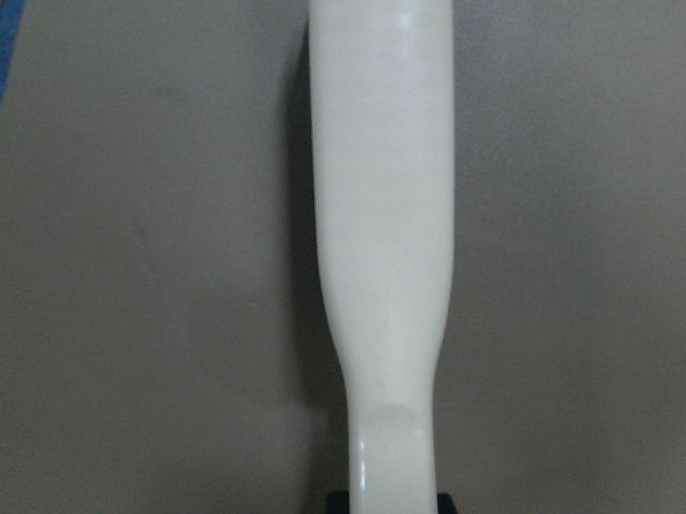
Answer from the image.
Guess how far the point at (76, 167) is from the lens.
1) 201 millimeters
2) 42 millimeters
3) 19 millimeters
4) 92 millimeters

1) 201 millimeters

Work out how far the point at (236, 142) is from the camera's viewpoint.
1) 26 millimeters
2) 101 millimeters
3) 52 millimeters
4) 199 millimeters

4) 199 millimeters

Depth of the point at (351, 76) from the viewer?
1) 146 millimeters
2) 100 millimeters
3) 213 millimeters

1) 146 millimeters

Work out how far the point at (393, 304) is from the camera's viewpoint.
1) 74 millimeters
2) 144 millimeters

2) 144 millimeters

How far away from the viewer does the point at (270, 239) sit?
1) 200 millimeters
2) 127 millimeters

1) 200 millimeters

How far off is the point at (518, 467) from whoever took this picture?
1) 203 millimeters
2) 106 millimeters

1) 203 millimeters

